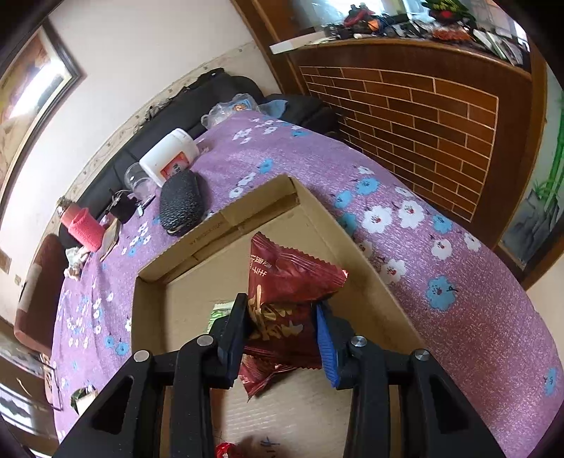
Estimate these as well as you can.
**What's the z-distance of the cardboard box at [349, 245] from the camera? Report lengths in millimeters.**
134 mm

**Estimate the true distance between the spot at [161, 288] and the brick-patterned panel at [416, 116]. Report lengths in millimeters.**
814 mm

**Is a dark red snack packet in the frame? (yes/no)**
Yes

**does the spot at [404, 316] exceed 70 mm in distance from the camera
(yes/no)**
Yes

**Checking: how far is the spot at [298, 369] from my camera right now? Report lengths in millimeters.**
131 mm

